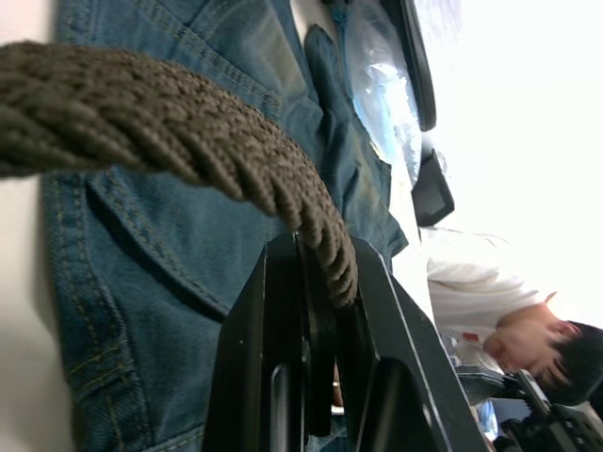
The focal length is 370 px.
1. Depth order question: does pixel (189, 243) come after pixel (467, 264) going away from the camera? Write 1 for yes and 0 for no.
0
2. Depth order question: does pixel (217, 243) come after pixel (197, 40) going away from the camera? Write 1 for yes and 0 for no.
0
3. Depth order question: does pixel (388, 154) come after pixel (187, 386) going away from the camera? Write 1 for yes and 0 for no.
1
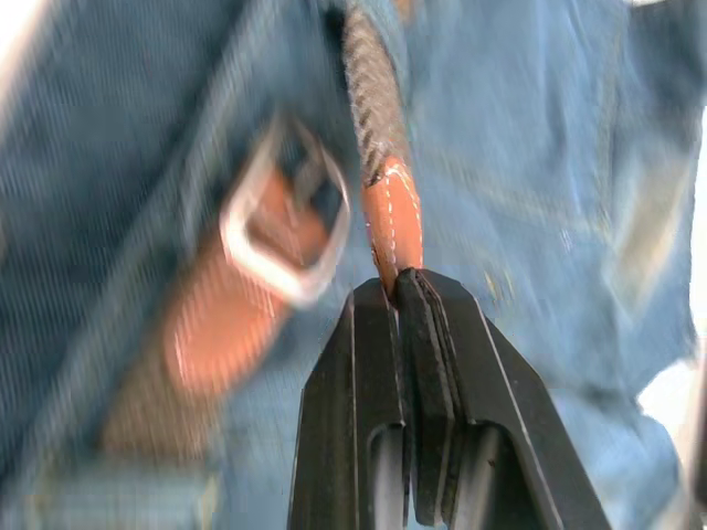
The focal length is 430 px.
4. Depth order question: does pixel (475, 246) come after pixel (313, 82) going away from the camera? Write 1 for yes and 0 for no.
1
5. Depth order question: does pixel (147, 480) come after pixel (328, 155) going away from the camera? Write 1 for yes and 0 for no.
0
